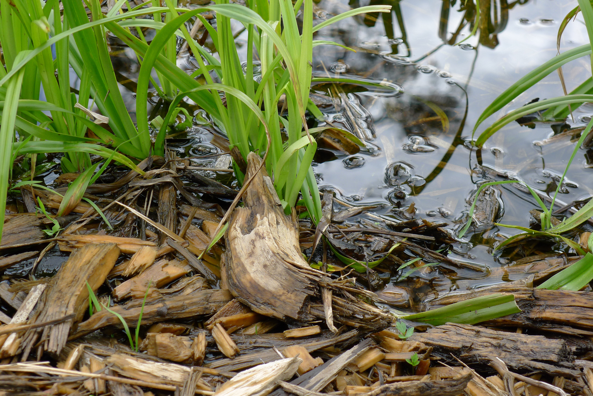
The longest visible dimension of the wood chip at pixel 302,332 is 1.2in.
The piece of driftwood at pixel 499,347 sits 16.6in from the camera.
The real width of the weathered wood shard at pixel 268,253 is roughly 2.6in.
